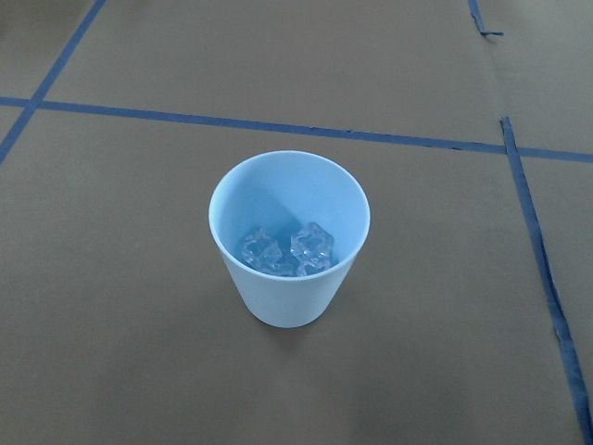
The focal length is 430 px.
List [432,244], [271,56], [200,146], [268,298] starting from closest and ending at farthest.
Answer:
[268,298]
[432,244]
[200,146]
[271,56]

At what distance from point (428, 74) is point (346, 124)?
0.11m

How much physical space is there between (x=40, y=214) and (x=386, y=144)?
0.27 m

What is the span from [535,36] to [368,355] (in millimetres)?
401

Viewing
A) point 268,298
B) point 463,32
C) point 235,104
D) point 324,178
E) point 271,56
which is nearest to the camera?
point 268,298

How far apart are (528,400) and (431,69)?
0.985 feet

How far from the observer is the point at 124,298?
0.27 metres

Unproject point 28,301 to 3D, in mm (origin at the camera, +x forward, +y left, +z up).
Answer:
(265, 166, -47)

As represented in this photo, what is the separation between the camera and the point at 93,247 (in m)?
0.29

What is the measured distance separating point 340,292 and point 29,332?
0.620 ft

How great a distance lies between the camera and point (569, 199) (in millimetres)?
330

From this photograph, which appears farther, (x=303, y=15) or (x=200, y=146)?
(x=303, y=15)

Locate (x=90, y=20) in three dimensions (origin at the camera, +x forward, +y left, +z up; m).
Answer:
(0.434, 0.209, 0.206)

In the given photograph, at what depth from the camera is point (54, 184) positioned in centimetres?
31.7

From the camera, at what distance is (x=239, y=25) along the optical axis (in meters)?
0.44

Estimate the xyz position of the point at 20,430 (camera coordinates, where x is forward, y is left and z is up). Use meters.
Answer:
(0.224, 0.145, -0.108)

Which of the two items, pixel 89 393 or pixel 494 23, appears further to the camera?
pixel 494 23

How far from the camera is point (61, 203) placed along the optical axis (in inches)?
12.10

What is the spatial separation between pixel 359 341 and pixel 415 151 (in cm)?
17.0

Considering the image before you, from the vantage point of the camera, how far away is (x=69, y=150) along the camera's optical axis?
13.20 inches

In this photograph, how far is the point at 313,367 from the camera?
0.818 ft

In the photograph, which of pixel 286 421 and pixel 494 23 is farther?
pixel 494 23

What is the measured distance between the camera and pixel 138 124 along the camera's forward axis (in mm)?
355
